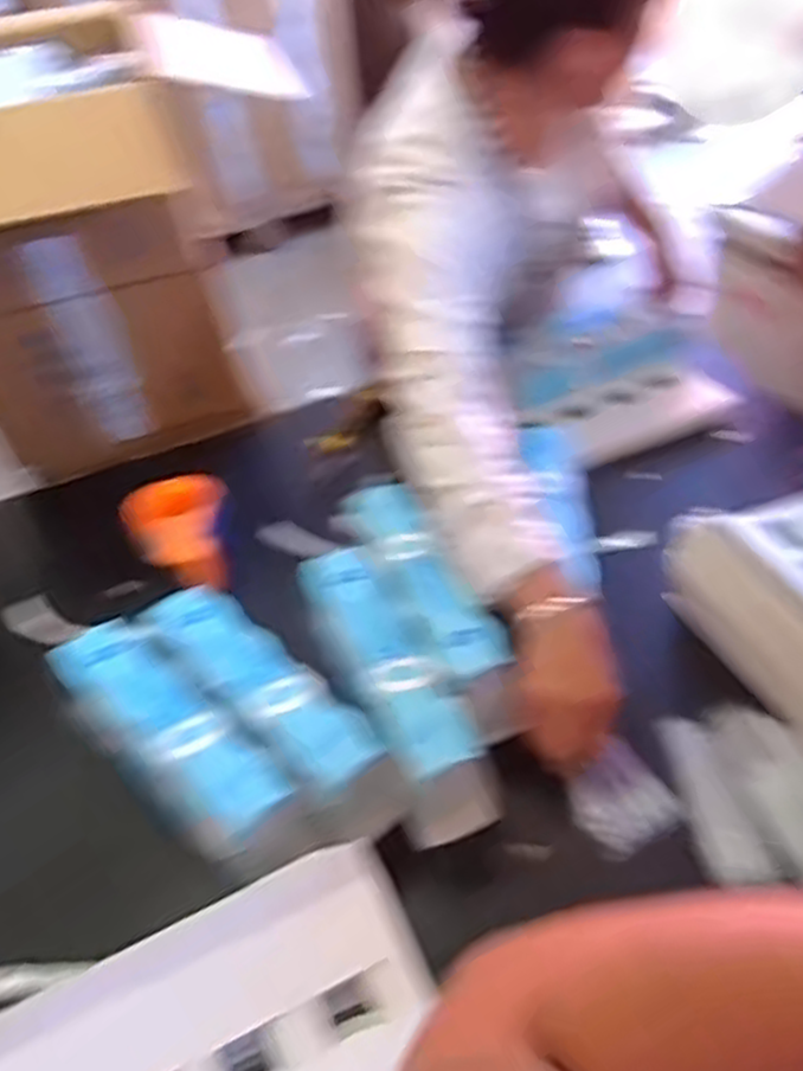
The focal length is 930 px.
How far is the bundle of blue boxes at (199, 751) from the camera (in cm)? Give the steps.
Edge pixels: (80, 633), (288, 861)
True span ≈ 25.3 cm
Apparent span = √((288 - 80)² + (861 - 633)²) = 309 px
Distance from the camera = focal length × true span / apparent span = 930 × 25.3 / 309 = 76.1 cm
